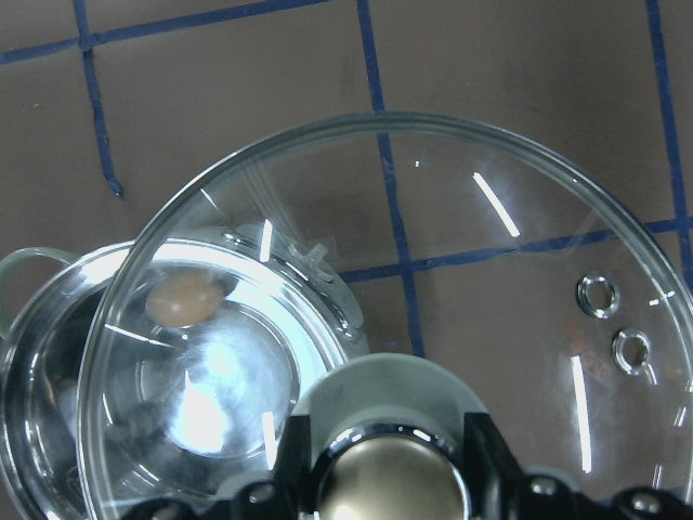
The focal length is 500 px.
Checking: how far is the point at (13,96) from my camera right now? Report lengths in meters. 0.434 m
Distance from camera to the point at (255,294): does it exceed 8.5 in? Yep
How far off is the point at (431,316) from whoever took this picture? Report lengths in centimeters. 43.1 cm
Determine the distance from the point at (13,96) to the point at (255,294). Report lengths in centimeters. 33.0 cm
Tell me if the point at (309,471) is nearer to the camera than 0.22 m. Yep
